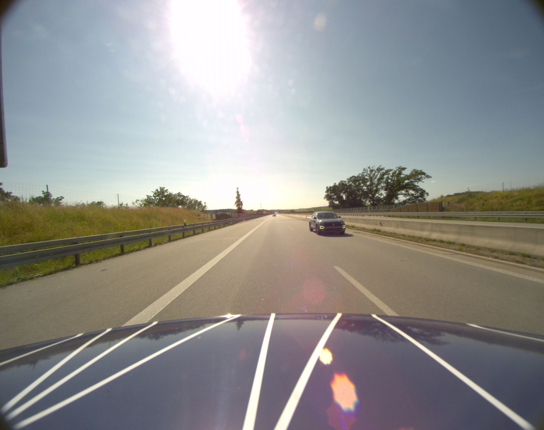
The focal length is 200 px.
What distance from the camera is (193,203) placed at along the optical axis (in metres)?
68.2

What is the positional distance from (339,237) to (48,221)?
620 inches

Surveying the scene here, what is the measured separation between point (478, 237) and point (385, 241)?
11.7 feet

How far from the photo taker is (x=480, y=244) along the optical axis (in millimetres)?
6663

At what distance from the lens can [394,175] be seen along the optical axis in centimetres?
6116

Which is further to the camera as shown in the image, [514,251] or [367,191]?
[367,191]

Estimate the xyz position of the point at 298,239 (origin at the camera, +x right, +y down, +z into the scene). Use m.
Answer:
(1.55, 1.46, 11.64)

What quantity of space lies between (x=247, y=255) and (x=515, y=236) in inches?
337

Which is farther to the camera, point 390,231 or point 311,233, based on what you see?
point 311,233

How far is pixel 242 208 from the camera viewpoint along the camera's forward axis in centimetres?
7562

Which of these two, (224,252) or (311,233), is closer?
(224,252)

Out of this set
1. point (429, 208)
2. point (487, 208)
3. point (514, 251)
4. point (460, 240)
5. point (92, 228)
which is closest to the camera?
point (514, 251)

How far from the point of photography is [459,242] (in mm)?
7384

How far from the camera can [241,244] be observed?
34.9 feet

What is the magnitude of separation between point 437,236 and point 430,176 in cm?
6043

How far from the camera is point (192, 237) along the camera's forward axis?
15023 mm

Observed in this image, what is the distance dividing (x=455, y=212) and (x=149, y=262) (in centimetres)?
2998

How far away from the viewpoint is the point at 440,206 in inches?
1018

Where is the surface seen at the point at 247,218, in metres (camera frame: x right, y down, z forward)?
(-5.88, 0.87, 46.25)

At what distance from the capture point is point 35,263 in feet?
18.0

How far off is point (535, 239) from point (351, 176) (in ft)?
254

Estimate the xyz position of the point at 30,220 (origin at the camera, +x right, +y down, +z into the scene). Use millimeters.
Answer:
(-11435, 255, 9368)

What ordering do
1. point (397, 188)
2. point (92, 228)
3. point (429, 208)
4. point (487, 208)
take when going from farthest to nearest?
point (397, 188) > point (429, 208) > point (487, 208) > point (92, 228)
